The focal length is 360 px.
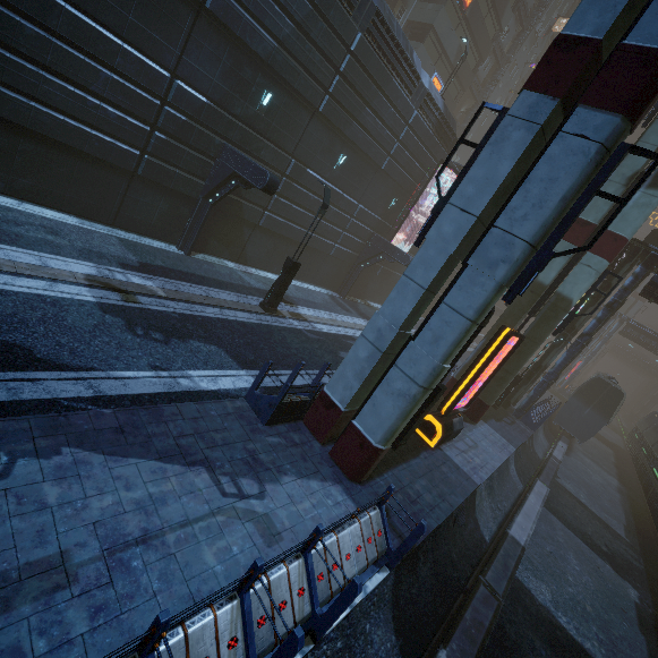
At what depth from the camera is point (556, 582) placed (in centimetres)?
1192

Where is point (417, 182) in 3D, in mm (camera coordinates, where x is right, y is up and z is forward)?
(6042, 9973, 24232)

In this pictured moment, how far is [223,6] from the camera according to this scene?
11978 millimetres

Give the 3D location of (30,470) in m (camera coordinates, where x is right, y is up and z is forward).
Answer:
(-4.22, -1.99, 5.30)

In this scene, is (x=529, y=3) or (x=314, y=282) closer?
(x=314, y=282)

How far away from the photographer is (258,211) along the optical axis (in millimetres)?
17715

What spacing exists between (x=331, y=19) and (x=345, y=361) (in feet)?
47.2

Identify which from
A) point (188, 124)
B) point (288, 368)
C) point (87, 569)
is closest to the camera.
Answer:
point (87, 569)

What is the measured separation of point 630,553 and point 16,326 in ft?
82.8

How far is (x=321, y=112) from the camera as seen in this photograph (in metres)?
16.6

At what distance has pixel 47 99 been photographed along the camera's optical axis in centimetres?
1080

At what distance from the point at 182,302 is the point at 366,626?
9926mm

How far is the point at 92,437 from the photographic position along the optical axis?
245 inches

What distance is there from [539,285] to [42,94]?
19.4m

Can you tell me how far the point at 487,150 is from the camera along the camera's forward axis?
739cm

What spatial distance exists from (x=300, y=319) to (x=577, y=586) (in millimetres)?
14114

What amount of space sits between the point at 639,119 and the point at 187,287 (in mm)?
12959

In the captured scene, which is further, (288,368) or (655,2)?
(288,368)

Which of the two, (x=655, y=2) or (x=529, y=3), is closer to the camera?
(x=655, y=2)

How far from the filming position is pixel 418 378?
7905mm

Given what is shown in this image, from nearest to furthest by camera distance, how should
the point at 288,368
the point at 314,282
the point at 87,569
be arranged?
the point at 87,569 → the point at 288,368 → the point at 314,282

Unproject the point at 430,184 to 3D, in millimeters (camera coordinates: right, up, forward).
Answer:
(7231, 10271, 25131)

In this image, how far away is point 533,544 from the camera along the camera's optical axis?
13216mm
